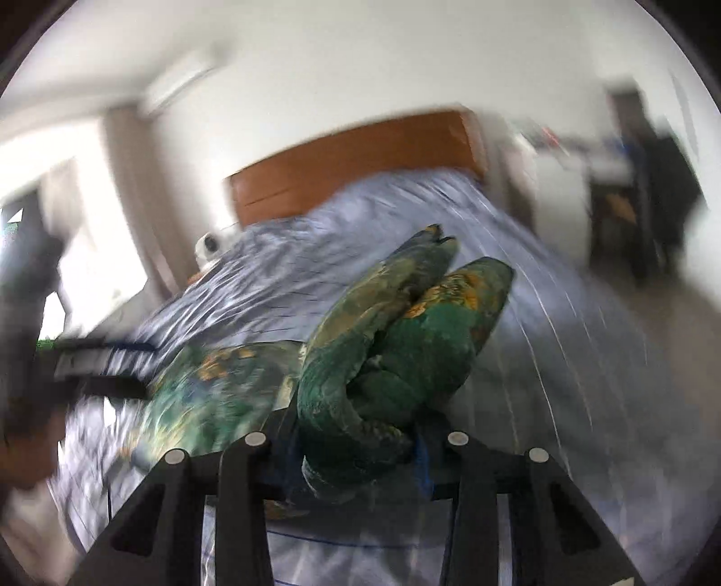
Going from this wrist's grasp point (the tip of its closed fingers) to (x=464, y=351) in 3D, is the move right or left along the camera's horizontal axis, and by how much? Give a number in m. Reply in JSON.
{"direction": "right", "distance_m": 0.039}

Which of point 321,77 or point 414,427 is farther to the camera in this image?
point 321,77

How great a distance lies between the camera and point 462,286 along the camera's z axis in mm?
110

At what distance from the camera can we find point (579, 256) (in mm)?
1271

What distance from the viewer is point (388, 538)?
0.148 m

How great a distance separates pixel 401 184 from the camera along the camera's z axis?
4.381 ft

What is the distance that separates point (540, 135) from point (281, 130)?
1.830 m

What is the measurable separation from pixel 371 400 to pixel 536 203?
5.351 ft

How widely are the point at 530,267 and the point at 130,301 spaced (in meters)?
2.589

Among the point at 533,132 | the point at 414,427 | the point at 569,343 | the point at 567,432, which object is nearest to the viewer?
the point at 414,427

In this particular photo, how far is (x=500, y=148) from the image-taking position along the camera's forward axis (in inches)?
56.18

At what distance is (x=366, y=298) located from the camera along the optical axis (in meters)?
0.108

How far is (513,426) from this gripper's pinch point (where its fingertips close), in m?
0.170

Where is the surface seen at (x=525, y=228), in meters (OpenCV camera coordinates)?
(0.515, -0.253, 0.701)

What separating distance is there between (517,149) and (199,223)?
258.4 cm

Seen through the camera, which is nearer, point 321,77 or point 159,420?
point 159,420

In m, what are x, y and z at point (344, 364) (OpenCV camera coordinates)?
(-0.004, 0.018, 0.091)

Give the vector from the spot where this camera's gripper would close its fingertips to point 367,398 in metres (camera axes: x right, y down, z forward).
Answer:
(0.003, -0.008, -0.042)

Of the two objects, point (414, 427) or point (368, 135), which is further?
point (368, 135)

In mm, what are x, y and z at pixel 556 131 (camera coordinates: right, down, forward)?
(1385, -1249, 1220)

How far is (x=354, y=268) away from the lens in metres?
0.733

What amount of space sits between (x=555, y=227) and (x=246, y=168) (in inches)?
83.29

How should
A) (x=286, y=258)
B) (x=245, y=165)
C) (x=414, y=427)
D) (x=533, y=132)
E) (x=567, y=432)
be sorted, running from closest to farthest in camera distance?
(x=414, y=427) → (x=567, y=432) → (x=286, y=258) → (x=533, y=132) → (x=245, y=165)

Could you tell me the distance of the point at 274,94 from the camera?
1465mm

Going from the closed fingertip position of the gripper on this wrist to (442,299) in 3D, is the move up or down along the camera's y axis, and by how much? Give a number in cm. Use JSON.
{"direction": "up", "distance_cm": 4.1}

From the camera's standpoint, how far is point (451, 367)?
95mm

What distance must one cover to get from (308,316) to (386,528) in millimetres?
432
